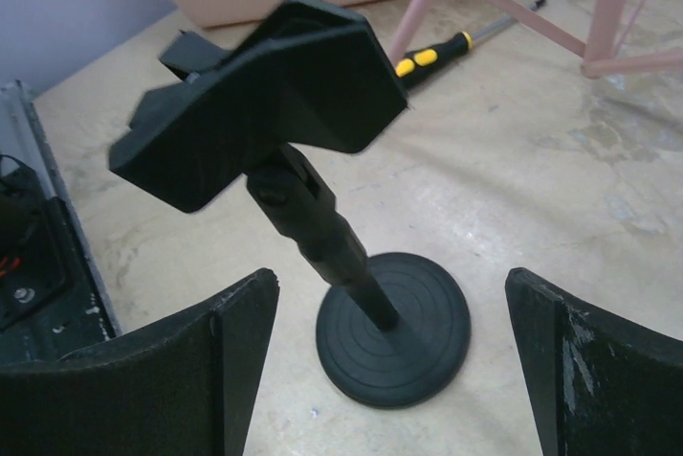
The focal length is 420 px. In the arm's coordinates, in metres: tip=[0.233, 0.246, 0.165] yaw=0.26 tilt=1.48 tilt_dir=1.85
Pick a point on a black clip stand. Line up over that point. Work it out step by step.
Black clip stand: pixel (302, 87)
Going straight down, the gripper lands at: (441, 375)
Gap right in the image ≈ -0.005 m
Gap up in the image ≈ 0.013 m
Image right, in the arm's axes = (cos(yaw), sin(yaw)) = (cos(0.26), sin(0.26)) = (0.966, 0.257)
Image up, in the arm's axes = (-sin(yaw), cos(yaw)) = (-0.257, 0.966)
Move = gap right · image right + gap up · image up = -0.005 · (0.966, 0.257) + 0.013 · (-0.257, 0.966) = (-0.008, 0.011) m
Target = tip + move = (0.233, 0.246) + (-0.008, 0.011) = (0.225, 0.257) m
Distance to move = √((-0.008)² + 0.011²) = 0.014 m
Lined up already (within 0.02 m)? 0.014 < 0.02, so yes
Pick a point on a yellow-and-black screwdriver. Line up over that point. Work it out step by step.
Yellow-and-black screwdriver: pixel (426, 60)
Going straight down, the gripper lands at: (441, 375)
Gap right in the image ≈ 0.006 m, after correcting for the viewing angle (in raw pixels, the point is left of the landing spot)
Gap up in the image ≈ 0.281 m
Image right, in the arm's axes = (cos(yaw), sin(yaw)) = (cos(0.26), sin(0.26)) = (0.966, 0.257)
Image up, in the arm's axes = (-sin(yaw), cos(yaw)) = (-0.257, 0.966)
Move = gap right · image right + gap up · image up = 0.006 · (0.966, 0.257) + 0.281 · (-0.257, 0.966) = (-0.066, 0.273) m
Target = tip + move = (0.233, 0.246) + (-0.066, 0.273) = (0.167, 0.519) m
Distance to move = √((-0.066)² + 0.273²) = 0.281 m
Lined up already (within 0.02 m)? 0.281 ≥ 0.02, so no
